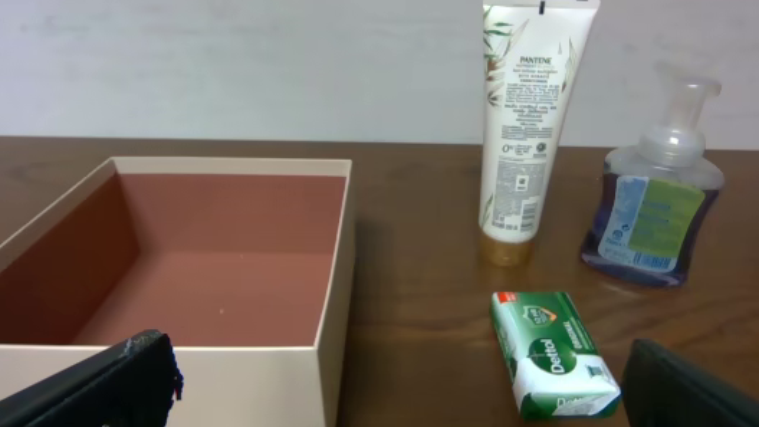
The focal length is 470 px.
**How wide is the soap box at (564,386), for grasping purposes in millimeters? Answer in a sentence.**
A gripper closing on the soap box at (564,386) needs an opening of about 56mm.

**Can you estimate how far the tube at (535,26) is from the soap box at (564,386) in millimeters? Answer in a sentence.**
From the soap box at (564,386) to the tube at (535,26) it is 230mm.

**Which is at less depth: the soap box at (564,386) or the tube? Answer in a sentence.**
Of the soap box at (564,386) and the tube, the lower depth value goes to the soap box.

